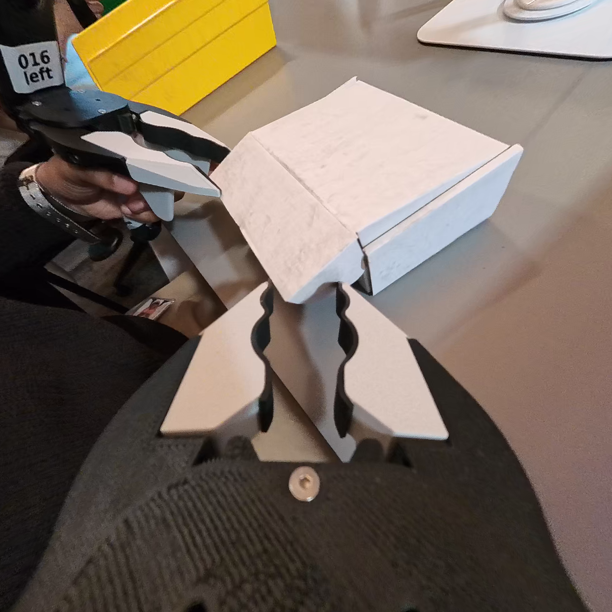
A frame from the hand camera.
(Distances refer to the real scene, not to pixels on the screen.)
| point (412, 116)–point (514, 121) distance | 12.2 cm |
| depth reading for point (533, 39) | 25.3 cm |
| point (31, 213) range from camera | 26.1 cm |
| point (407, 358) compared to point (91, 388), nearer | point (407, 358) |
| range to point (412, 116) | 17.0 cm |
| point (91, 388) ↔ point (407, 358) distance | 24.8 cm |
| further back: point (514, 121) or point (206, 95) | point (206, 95) |
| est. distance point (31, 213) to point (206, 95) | 32.2 cm |
